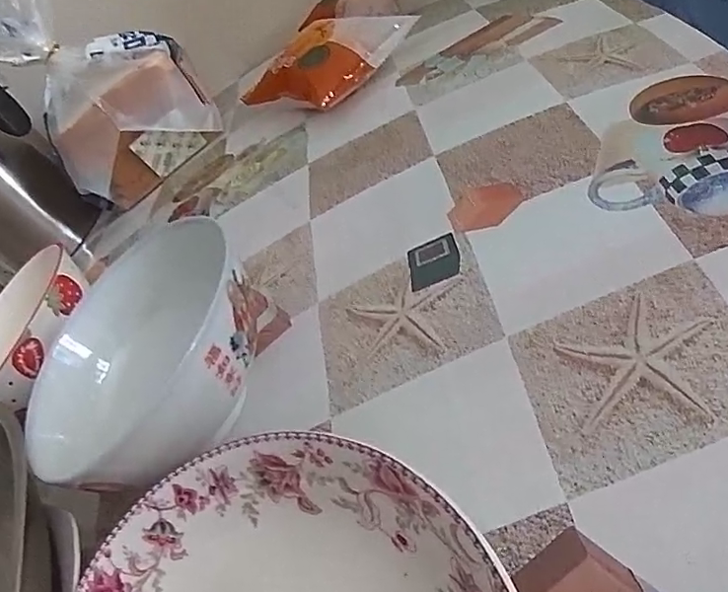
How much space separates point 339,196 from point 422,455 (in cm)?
15.8

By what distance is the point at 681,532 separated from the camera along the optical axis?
0.398 feet

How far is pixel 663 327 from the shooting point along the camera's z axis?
16.0 centimetres

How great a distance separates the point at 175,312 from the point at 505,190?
0.467 ft

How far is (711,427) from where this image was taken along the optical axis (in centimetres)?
13.4

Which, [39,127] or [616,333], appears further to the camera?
[39,127]

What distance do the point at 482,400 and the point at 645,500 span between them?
59 millimetres

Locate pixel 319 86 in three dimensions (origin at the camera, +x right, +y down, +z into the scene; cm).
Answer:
(-3.1, -12.9, 35.4)

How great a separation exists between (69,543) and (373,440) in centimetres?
12.3

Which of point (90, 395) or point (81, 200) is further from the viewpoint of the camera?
point (81, 200)

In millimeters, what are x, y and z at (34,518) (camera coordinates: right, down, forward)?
(-129, 71, 195)

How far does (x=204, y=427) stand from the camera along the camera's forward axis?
0.632ft

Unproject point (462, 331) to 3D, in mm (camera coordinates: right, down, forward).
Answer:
(32, 11, 199)

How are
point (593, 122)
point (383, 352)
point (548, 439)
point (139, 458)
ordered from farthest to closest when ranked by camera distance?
point (593, 122) > point (383, 352) > point (139, 458) > point (548, 439)

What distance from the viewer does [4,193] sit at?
1.490ft

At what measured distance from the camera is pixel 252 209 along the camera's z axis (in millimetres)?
337

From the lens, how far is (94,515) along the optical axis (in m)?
0.245

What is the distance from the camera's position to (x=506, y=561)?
0.456 feet

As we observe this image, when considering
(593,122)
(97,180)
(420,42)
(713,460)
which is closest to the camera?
(713,460)

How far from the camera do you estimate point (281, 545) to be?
0.169m

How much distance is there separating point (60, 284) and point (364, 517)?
220 mm

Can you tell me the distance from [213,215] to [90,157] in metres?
0.140

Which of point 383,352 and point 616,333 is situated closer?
point 616,333
